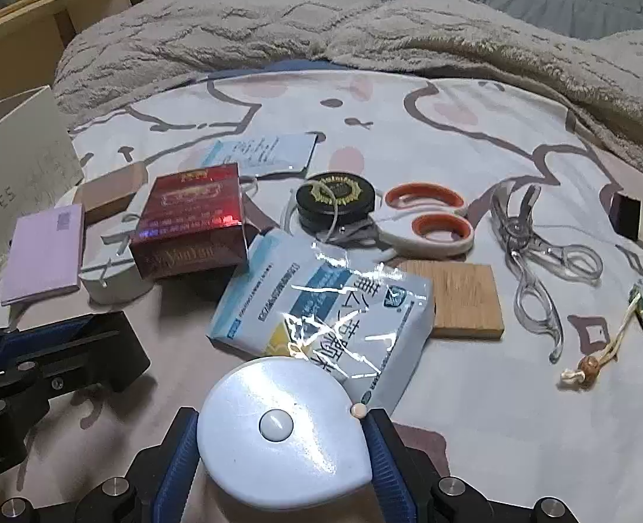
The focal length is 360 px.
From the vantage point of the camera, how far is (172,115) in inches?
16.13

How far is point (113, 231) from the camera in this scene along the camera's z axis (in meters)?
0.224

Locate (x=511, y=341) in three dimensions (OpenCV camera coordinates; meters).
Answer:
(0.092, 0.034, 0.155)

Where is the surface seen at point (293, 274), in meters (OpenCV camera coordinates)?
(-0.013, 0.006, 0.170)

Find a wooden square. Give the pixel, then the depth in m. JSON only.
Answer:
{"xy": [463, 302], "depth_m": 0.166}

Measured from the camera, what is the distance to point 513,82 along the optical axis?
335 mm

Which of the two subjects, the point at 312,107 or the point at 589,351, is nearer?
the point at 589,351

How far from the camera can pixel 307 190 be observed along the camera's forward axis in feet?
0.734

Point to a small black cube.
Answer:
(625, 217)

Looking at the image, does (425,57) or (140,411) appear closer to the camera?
(140,411)

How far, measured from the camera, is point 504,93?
0.325m

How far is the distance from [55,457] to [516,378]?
0.225 m

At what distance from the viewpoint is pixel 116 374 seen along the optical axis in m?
0.131

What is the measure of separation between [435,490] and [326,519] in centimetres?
6.1

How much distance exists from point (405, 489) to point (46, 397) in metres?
0.116

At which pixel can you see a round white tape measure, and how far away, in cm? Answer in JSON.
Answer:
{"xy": [286, 440], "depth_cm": 9.9}

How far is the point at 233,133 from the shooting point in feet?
1.135

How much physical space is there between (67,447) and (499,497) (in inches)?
7.71

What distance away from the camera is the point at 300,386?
112 mm
